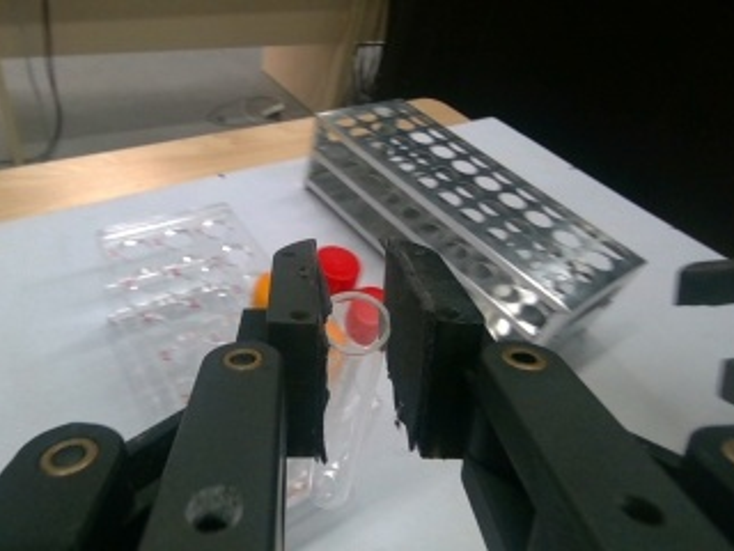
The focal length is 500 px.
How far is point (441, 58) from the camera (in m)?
1.399
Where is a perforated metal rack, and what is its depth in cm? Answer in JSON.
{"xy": [407, 180], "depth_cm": 35.5}
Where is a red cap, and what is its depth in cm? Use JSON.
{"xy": [338, 260], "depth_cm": 19.5}
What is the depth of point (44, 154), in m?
1.582
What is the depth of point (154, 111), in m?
1.925
